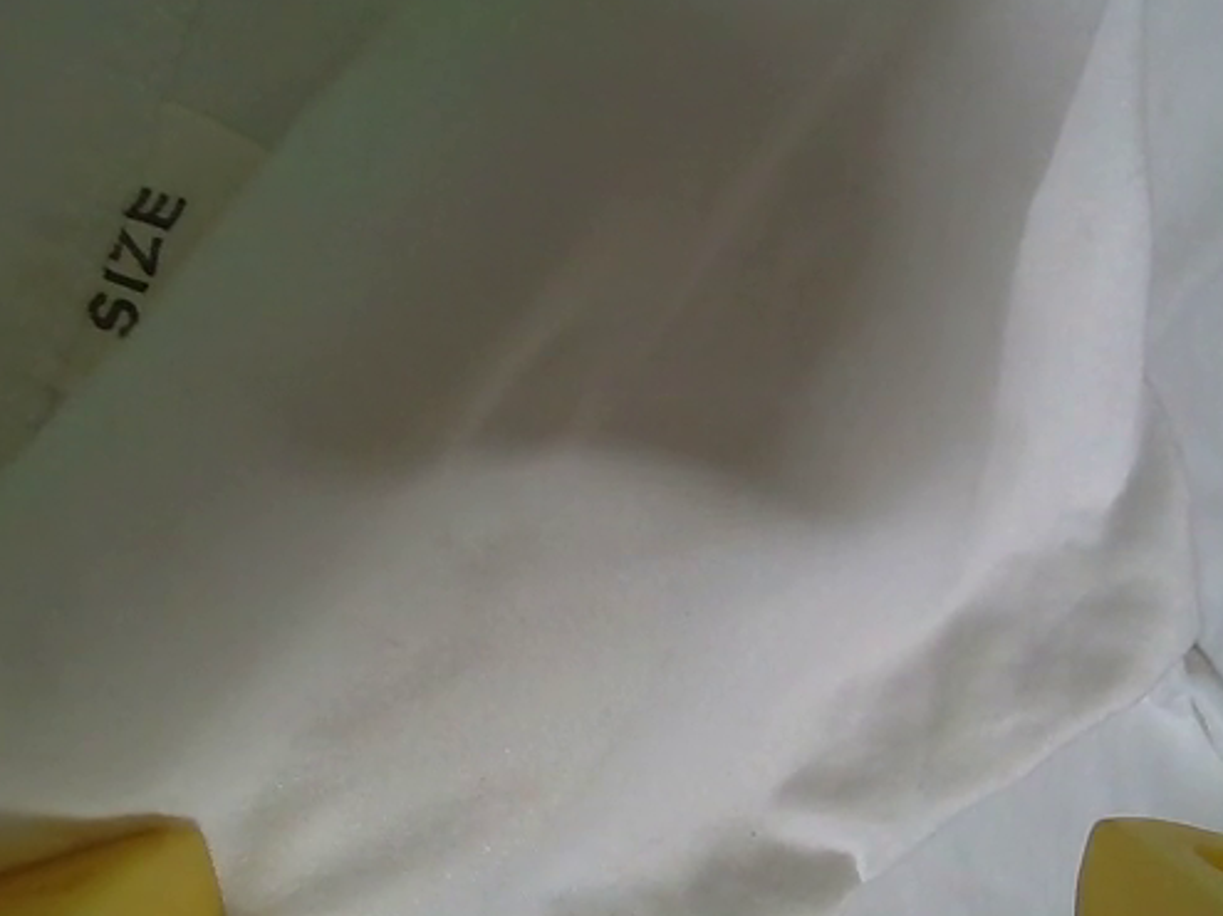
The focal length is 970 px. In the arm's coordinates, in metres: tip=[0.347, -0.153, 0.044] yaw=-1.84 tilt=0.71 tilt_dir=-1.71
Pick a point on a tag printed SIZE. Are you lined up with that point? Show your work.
Tag printed SIZE: pixel (134, 261)
Where the gripper would land if lowered vertically: (513, 763)
Error right in the image ≈ -0.027 m
Error up in the image ≈ 0.058 m
Image right, in the arm's axes = (cos(yaw), sin(yaw)) = (cos(-1.84), sin(-1.84)) = (-0.266, -0.964)
Image up, in the arm's axes = (-sin(yaw), cos(yaw)) = (0.964, -0.266)
Move = error right · image right + error up · image up = -0.027 · (-0.266, -0.964) + 0.058 · (0.964, -0.266) = (0.063, 0.011) m
New position = tip + move = (0.347, -0.153) + (0.063, 0.011) = (0.410, -0.142) m
Distance to move = √(0.063² + 0.011²) = 0.064 m
Lined up (within 0.02 m)? 0.064 ≥ 0.02, so no
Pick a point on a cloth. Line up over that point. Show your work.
Cloth: pixel (570, 612)
Where the gripper would land if lowered vertically: (513, 763)
Error right in the image ≈ 0.010 m
Error up in the image ≈ 0.016 m
Image right, in the arm's axes = (cos(yaw), sin(yaw)) = (cos(-1.84), sin(-1.84)) = (-0.266, -0.964)
Image up, in the arm's axes = (-sin(yaw), cos(yaw)) = (0.964, -0.266)
Move = error right · image right + error up · image up = 0.010 · (-0.266, -0.964) + 0.016 · (0.964, -0.266) = (0.013, -0.014) m
New position = tip + move = (0.347, -0.153) + (0.013, -0.014) = (0.360, -0.167) m
Distance to move = √(0.013² + (-0.014)²) = 0.019 m
Lined up before the move (within 0.02 m)? 0.019 < 0.02, so yes
